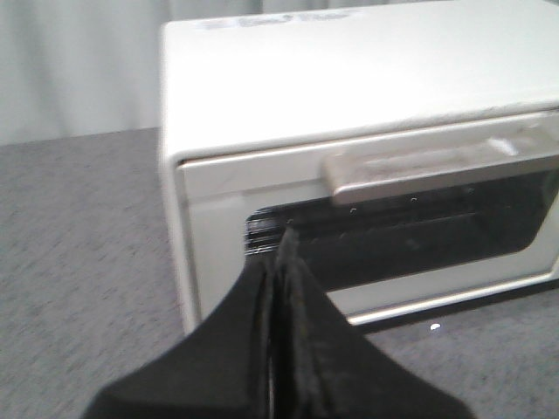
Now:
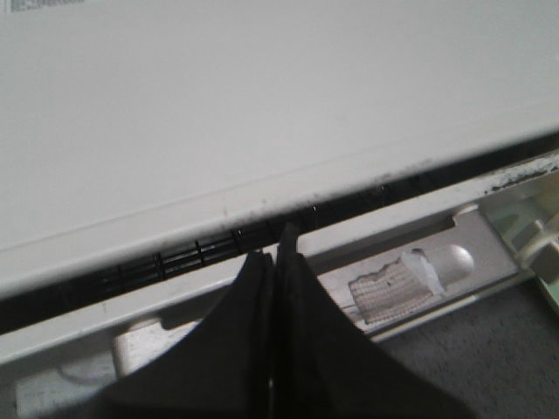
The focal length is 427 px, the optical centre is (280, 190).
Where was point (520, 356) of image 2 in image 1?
out of view
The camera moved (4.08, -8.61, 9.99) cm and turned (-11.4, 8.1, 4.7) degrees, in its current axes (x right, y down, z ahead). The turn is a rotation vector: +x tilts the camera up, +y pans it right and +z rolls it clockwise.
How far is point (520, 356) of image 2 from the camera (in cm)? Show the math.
Same point in image 1: out of view, so can't triangulate
Depth by eye ~ 28.7 cm
